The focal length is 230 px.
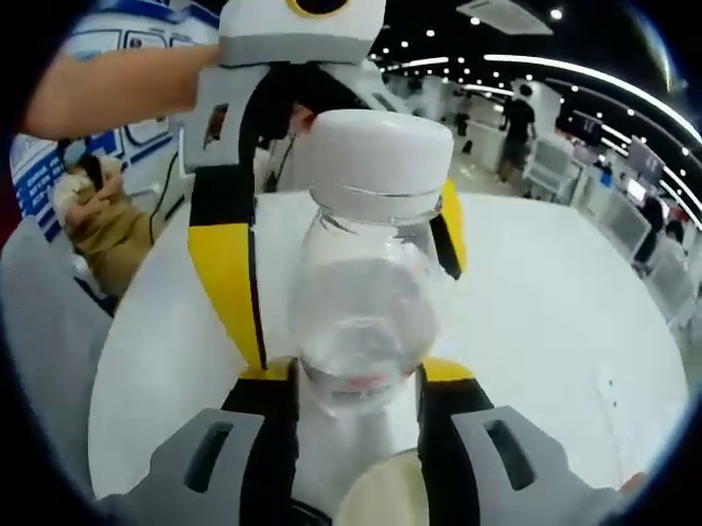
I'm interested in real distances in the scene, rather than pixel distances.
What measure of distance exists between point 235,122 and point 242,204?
1.32 inches

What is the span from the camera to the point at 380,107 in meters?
0.094

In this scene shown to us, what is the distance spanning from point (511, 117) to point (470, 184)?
122.3cm

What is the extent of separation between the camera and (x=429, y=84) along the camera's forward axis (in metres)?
3.763

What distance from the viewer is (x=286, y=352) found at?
179 mm

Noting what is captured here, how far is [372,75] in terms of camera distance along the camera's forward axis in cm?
9.4

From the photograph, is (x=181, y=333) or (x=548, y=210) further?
(x=548, y=210)

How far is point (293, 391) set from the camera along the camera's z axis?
0.078 metres

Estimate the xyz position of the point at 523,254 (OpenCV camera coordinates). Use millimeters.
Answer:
(273, -8, 309)

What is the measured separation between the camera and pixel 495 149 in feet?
10.244

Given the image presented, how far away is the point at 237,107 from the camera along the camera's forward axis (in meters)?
0.068

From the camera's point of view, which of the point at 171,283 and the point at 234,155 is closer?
the point at 234,155

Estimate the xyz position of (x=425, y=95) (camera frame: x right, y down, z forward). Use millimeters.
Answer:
(1490, -3513, 3950)

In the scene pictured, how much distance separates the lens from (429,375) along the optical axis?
3.33 inches

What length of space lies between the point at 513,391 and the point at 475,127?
4.936 meters

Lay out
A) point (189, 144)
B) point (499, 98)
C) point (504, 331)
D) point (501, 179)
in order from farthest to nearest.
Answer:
point (499, 98) → point (501, 179) → point (504, 331) → point (189, 144)

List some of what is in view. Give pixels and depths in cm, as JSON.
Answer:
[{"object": "bottle", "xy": [362, 318], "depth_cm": 7.1}]

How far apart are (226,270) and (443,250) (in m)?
0.092
